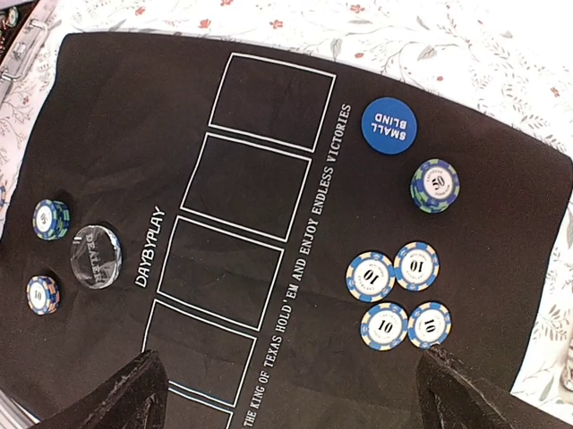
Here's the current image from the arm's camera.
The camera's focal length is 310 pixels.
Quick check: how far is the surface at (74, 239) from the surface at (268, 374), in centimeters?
Roughly 22.2 centimeters.
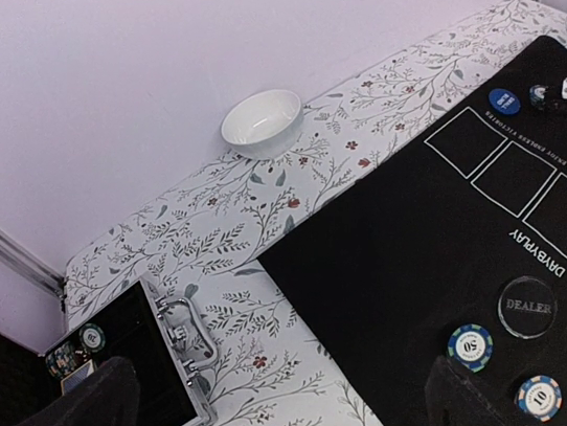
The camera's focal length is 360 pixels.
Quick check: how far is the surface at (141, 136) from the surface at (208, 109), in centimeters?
Roughly 10.7 centimeters.
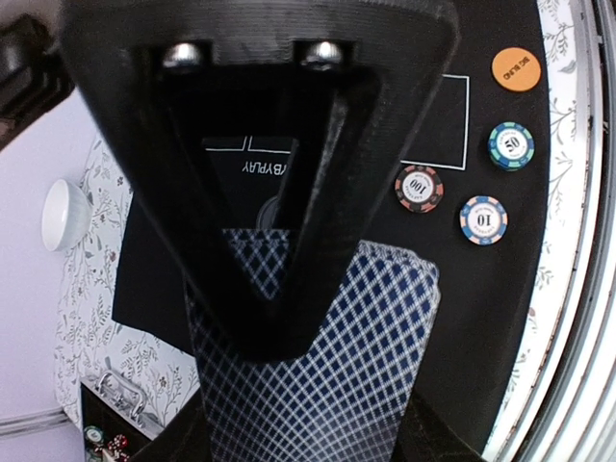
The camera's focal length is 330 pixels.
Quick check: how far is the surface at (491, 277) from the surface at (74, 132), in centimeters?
Roughly 64.8 centimeters.
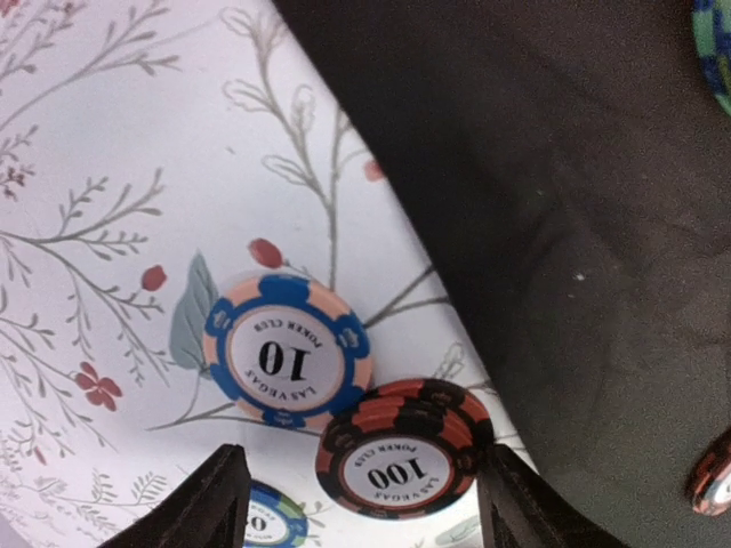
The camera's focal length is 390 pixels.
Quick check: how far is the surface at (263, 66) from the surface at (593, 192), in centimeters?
Roughly 7.1 centimeters.
